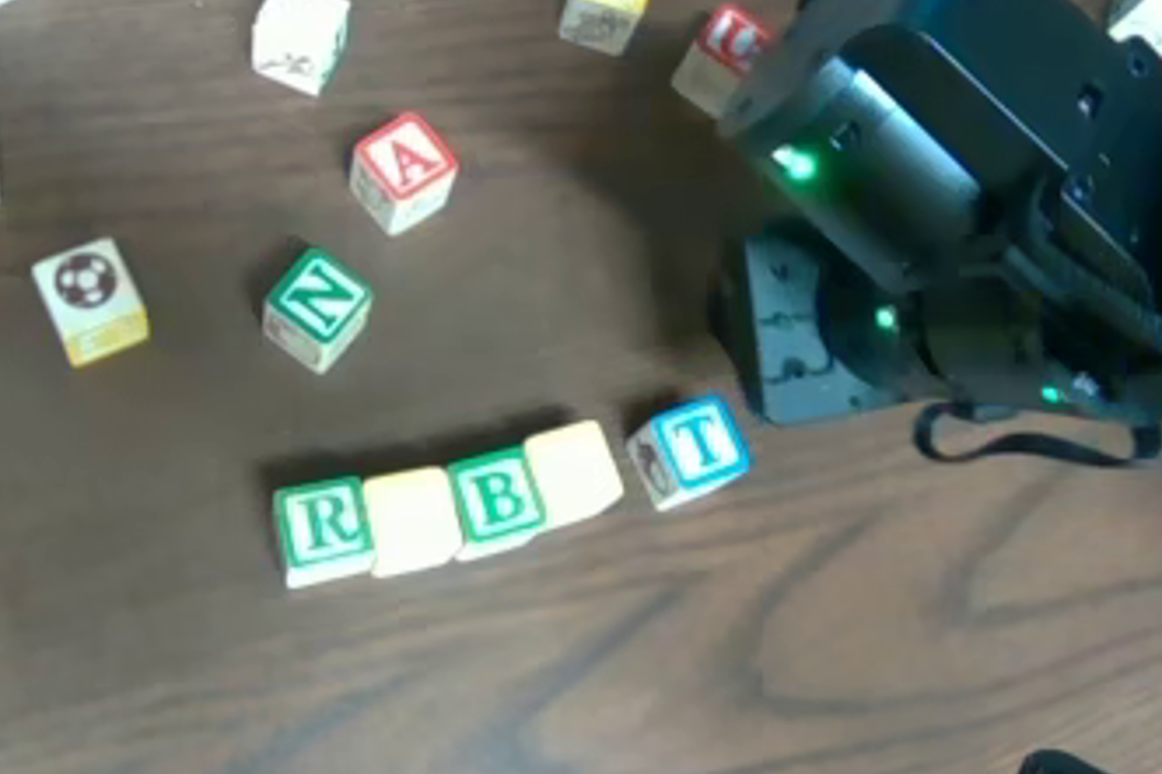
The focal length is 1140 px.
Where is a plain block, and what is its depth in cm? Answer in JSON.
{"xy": [89, 288], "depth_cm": 40.0}
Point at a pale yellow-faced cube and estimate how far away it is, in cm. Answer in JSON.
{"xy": [407, 499], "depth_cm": 39.5}
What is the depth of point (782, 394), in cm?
36.1
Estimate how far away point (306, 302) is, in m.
0.412
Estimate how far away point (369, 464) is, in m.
0.429
